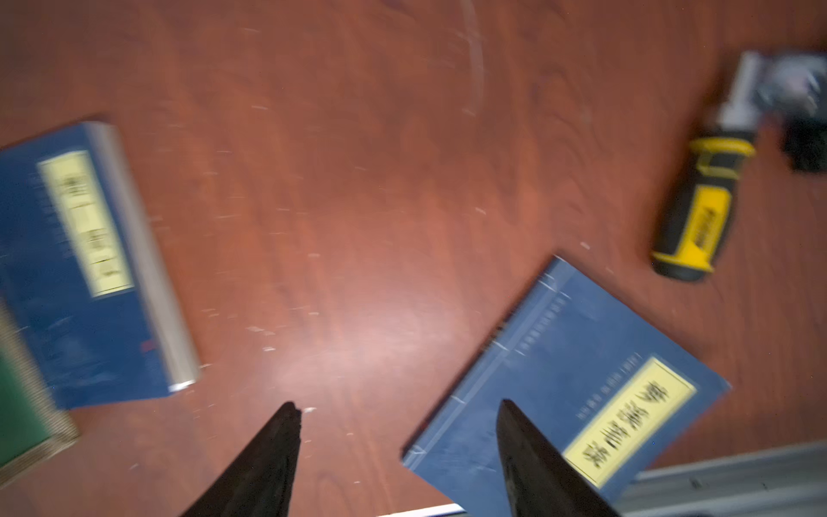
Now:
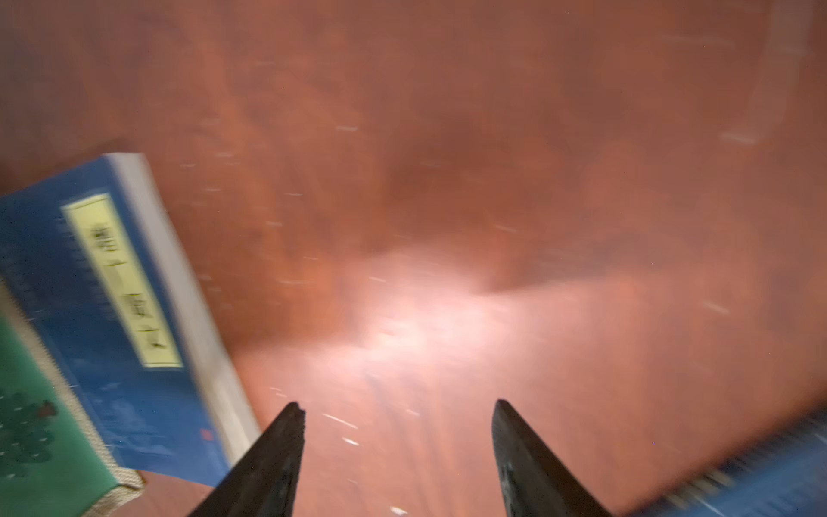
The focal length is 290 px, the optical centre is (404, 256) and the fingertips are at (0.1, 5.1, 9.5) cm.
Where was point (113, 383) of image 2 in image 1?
[62, 319]
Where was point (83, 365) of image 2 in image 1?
[36, 305]
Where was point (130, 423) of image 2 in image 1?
[75, 358]
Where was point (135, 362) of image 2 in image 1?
[86, 295]
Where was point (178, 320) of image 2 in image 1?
[133, 249]
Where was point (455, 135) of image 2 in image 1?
[326, 112]
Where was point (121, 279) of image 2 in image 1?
[87, 217]
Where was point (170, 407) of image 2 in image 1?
[115, 329]
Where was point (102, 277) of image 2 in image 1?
[66, 218]
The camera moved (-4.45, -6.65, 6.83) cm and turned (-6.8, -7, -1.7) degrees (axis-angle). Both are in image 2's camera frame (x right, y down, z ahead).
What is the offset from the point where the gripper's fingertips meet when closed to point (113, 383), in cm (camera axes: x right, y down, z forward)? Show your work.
In image 1: (62, 319)
Lens distortion: small
Without the rotation = (62, 319) rotated by (6.8, 7, 1.7) degrees = (139, 270)
Parallax in y = 270 − 383 = -113 px
Pixels from centre = 270 − 256 = 14 px
Depth = (focal length × move down − pixels from centre × move ahead) / parallax = (290 × (-6.65) − 14 × 6.83) / (-113) = (-1928.5 − 95.62) / (-113) = -2024.12 / (-113) = 17.9 cm
Right of the camera ≈ -18.0 cm
Down from the camera ≈ 7.3 cm
From the fingertips = (right, down, depth) − fingertips = (-18.0, 7.3, 17.9) − (0.1, 5.1, 9.5) = (-18.1, 2.2, 8.4) cm
If I closed now, would that point be between the fingertips? no
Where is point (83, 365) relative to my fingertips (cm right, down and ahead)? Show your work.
In image 1: (36, 305)
Lens distortion: small
Without the rotation = (36, 305) rotated by (6.8, 7, 1.7) degrees = (119, 257)
Parallax in y = 257 − 365 = -108 px
Pixels from centre = 257 − 256 = 1 px
Depth = (focal length × move down − pixels from centre × move ahead) / parallax = (290 × (-6.65) − 1 × 6.83) / (-108) = (-1928.5 − 6.83) / (-108) = -1935.33 / (-108) = 17.9 cm
Right of the camera ≈ -19.9 cm
Down from the camera ≈ 6.3 cm
From the fingertips = (right, down, depth) − fingertips = (-19.9, 6.3, 17.9) − (0.1, 5.1, 9.5) = (-20.0, 1.2, 8.4) cm
If I closed now, would that point be between the fingertips? no
